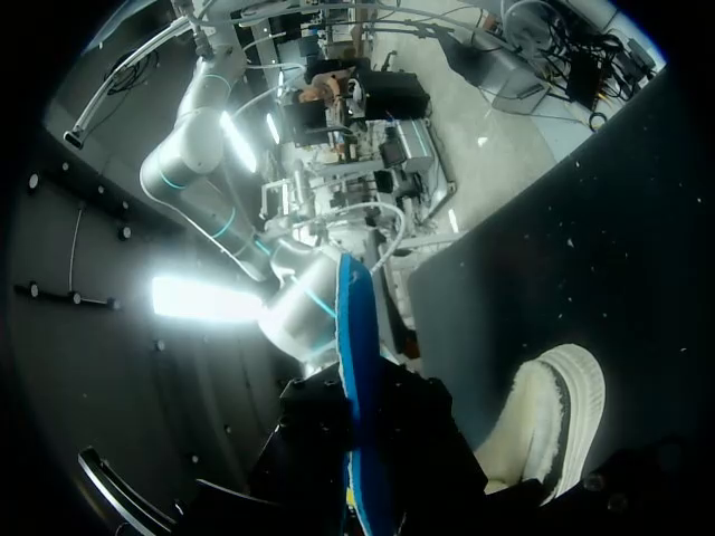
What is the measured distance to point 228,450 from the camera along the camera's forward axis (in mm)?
2309

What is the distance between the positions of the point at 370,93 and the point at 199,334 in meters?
3.452

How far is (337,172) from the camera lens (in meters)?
1.930

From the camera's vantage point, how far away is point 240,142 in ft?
11.495

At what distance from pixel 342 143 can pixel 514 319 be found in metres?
2.301

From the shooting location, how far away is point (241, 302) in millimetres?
3114

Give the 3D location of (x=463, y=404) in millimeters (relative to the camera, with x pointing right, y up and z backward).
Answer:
(184, -242, -368)

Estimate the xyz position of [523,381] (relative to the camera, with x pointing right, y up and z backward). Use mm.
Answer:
(124, -83, -140)

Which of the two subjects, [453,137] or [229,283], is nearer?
[453,137]

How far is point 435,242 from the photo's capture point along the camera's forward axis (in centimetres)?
134.0

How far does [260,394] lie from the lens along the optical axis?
168.67 inches

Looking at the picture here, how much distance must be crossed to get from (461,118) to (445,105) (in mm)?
257

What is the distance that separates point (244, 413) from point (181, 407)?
180.5 centimetres

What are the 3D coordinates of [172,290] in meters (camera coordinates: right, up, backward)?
(-1.802, -0.144, -1.673)

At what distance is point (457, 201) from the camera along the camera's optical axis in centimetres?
161.4

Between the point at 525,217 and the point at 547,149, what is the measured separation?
0.913 metres

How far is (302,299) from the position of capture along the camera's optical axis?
0.325 m

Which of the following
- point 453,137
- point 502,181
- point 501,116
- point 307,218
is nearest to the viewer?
point 501,116

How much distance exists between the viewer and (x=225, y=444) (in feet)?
7.559

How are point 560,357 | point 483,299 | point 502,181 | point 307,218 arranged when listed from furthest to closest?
1. point 307,218
2. point 502,181
3. point 483,299
4. point 560,357

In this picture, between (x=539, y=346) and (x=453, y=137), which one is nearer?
(x=539, y=346)

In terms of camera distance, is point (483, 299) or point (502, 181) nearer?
point (483, 299)

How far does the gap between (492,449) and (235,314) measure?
10.997ft
